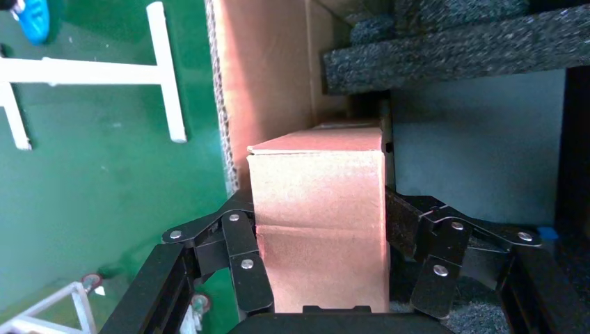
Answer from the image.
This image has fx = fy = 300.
the small box at (316, 209) camera distance (centimetres) = 12
depth at the spot at pixel (167, 248) (centimetres) = 11
